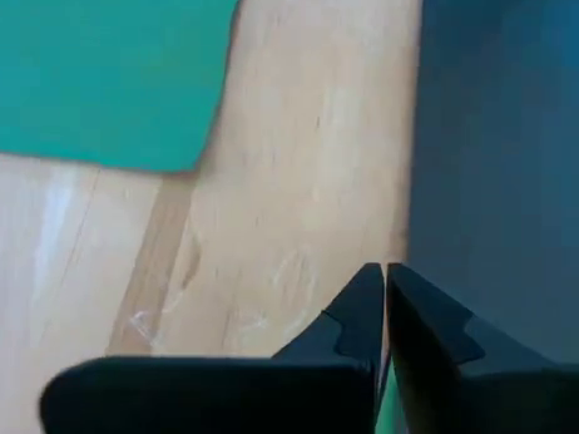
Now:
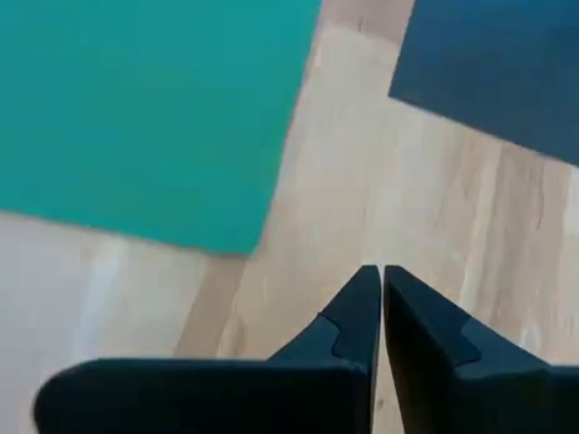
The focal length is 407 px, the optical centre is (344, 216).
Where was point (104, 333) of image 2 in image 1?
[62, 258]
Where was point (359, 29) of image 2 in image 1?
out of view
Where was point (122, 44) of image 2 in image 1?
out of view
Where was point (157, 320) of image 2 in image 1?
[111, 243]
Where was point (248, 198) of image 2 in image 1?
[193, 117]
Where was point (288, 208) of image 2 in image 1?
[236, 124]
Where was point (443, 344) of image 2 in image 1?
on the gripper
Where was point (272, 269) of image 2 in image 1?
[222, 187]
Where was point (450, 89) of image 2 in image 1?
out of view
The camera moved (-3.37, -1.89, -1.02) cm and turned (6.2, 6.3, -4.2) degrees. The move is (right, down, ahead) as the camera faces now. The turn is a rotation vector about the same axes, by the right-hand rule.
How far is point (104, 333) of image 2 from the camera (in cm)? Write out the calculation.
Same point in image 1: (62, 258)
Lens distortion: small
With the camera's turn undone = (62, 258) rotated by (-6.2, -6.3, 4.2) degrees = (-20, 284)
Disparity in x = -20 − 104 = -124 px
Pixels from centre = -20 − 344 = -364 px
Depth = (focal length × move right − pixels from centre × move ahead) ÷ disparity = (407 × (-3.37) − (-364) × (-1.02)) ÷ (-124) = (-1371.59 − 371.28) ÷ (-124) = -1742.87 ÷ (-124) = 14.1 cm
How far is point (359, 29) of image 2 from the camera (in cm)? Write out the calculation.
Same point in image 1: out of view, so can't triangulate
Estimated depth ≈ 18.5 cm
